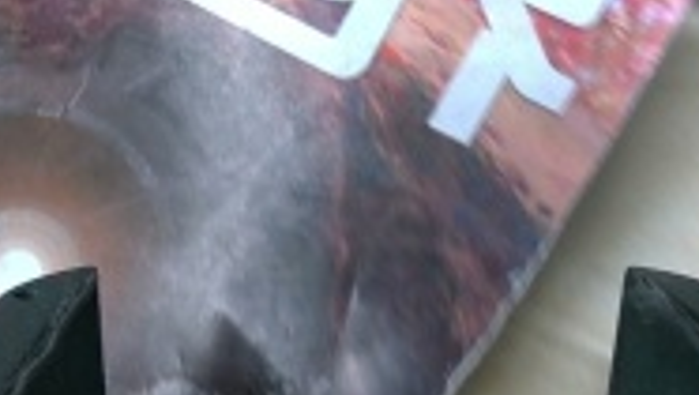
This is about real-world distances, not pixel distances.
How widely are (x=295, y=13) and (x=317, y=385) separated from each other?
0.170 feet

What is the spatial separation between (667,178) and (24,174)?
0.311 ft

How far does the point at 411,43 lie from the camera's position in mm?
114

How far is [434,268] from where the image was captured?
0.11 m

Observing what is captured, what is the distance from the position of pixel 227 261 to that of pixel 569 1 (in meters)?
0.06

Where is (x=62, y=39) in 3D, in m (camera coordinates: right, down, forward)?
(-0.043, -0.023, 0.121)

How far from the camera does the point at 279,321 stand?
0.11 metres

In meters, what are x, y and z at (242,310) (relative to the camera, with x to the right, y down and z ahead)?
(-0.015, 0.016, 0.114)

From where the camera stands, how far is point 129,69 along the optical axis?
0.392ft

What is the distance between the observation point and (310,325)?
0.11 m

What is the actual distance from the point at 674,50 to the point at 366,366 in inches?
2.76

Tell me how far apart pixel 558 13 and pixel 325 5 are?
0.03 metres

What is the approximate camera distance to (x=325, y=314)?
113 mm

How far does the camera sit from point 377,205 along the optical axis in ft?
0.37

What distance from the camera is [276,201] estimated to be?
11.5 centimetres

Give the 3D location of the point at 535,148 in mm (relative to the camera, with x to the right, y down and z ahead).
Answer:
(24, -6, 111)

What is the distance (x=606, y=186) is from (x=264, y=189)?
51mm

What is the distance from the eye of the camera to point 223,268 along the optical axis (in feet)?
0.38
